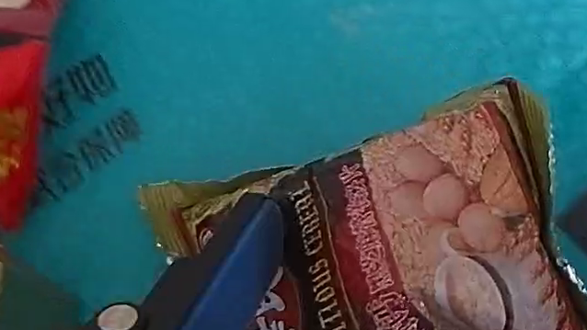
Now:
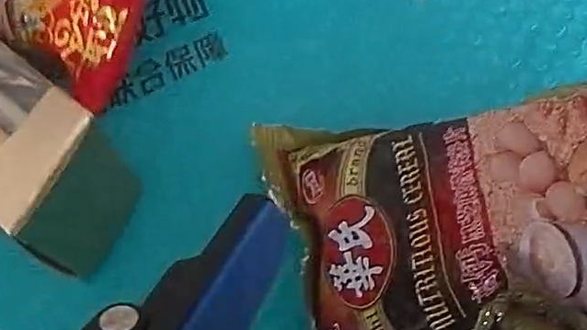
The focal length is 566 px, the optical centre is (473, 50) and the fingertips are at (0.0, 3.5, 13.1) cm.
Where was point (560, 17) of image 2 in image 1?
[511, 30]
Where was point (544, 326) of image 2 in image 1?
out of view
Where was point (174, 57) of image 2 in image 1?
[88, 145]
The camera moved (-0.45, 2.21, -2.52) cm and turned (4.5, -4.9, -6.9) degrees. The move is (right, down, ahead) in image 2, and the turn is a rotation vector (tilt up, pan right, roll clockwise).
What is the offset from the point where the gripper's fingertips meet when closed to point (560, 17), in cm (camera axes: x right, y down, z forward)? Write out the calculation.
Same point in image 1: (511, 30)
Lens distortion: small
Corrected for the turn = (511, 30) rotated by (-4.5, 4.9, 6.9) degrees = (559, 82)
Shift in y = 82 - 17 = 65 px
Pixels from centre = 82 - 50 = 32 px
Depth = (focal length × move down - pixels from centre × move ahead) / shift = (566 × 2.21 - 32 × (-2.52)) / 65 = (1250.86 - (-80.64)) / 65 = 1331.5 / 65 = 20.5 cm
Right of the camera = (x - centre x) × depth / focal length = (560 - 473) × 20.5 / 566 = 3.2 cm
Down from the camera = (y - centre y) × depth / focal length = (17 - 50) × 20.5 / 566 = -1.2 cm
Offset = (right, down, depth) - fingertips = (3.2, -1.2, 20.5) - (0.0, 3.5, 13.1) = (3.2, -4.7, 7.4) cm
Is that point where the fingertips would close? no
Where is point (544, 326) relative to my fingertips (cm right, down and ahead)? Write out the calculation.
Same point in image 1: out of view, so can't triangulate
Estimated depth ≈ 12.2 cm
Right of the camera ≈ 1.7 cm
Down from the camera ≈ 6.5 cm
Offset = (right, down, depth) - fingertips = (1.7, 6.5, 12.2) - (0.0, 3.5, 13.1) = (1.7, 3.0, -0.9) cm
Is that point where the fingertips would close? no
